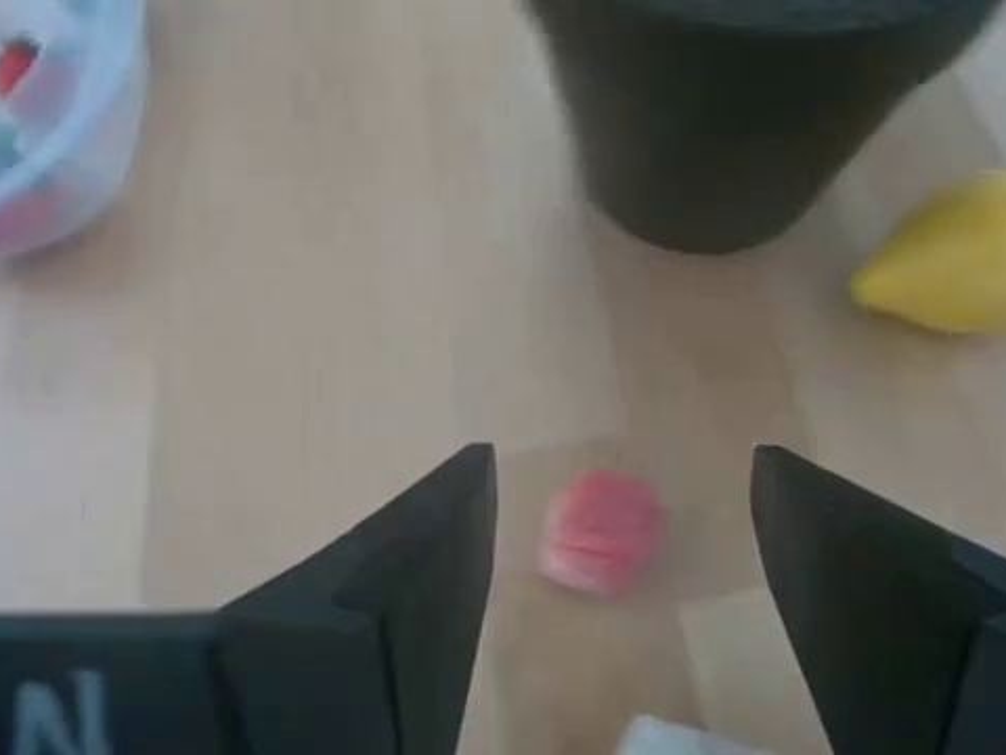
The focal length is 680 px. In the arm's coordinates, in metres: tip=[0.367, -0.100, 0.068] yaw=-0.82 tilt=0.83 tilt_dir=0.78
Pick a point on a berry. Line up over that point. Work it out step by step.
Berry: pixel (604, 531)
Spot straight below the gripper: (601, 575)
Offset right in the image ≈ 0.000 m
Offset up in the image ≈ 0.009 m
Image right, in the arm's axes = (cos(yaw), sin(yaw)) = (cos(-0.82), sin(-0.82)) = (0.682, -0.731)
Image up, in the arm's axes = (-sin(yaw), cos(yaw)) = (0.731, 0.682)
Move = offset right × image right + offset up × image up = 0.000 × (0.682, -0.731) + 0.009 × (0.731, 0.682) = (0.007, 0.006) m
Goal = tip + move = (0.367, -0.100) + (0.007, 0.006) = (0.374, -0.094) m
Length of the move = √(0.007² + 0.006²) = 0.009 m
Lined up before moving (within 0.02 m)? 0.009 < 0.02, so yes
